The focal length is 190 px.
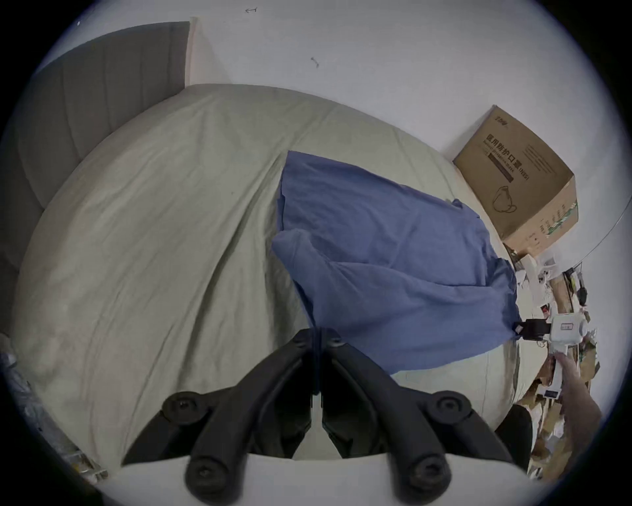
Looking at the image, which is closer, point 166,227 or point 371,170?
point 166,227

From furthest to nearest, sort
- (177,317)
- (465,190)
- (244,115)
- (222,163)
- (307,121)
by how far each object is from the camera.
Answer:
(465,190) → (307,121) → (244,115) → (222,163) → (177,317)

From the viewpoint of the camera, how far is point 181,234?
0.598 feet

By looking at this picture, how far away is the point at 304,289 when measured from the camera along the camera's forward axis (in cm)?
18.2

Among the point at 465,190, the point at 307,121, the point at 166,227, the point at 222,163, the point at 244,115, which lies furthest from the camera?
the point at 465,190

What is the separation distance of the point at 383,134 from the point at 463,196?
1.286 feet

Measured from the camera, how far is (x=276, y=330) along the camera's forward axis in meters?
0.167

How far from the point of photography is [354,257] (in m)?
0.230

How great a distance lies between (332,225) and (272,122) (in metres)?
0.341

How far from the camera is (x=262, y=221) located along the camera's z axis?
226 millimetres

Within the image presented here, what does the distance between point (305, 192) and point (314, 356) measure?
0.231 meters

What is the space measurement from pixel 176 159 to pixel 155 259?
0.656ft

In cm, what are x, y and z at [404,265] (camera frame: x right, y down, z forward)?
(12.8, 1.7, 25.2)

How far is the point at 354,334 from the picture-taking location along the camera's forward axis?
0.570 feet

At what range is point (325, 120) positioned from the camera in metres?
0.488

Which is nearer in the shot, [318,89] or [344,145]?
[344,145]

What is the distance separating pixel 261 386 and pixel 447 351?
0.845 feet

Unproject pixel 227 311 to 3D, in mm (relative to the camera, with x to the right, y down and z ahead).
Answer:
(-85, 55, 161)

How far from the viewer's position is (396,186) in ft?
1.131

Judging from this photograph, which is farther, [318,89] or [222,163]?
[318,89]

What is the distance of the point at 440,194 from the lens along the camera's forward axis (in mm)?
461

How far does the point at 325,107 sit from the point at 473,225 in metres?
0.653

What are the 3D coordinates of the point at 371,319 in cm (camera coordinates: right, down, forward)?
(5.8, 6.9, 18.2)
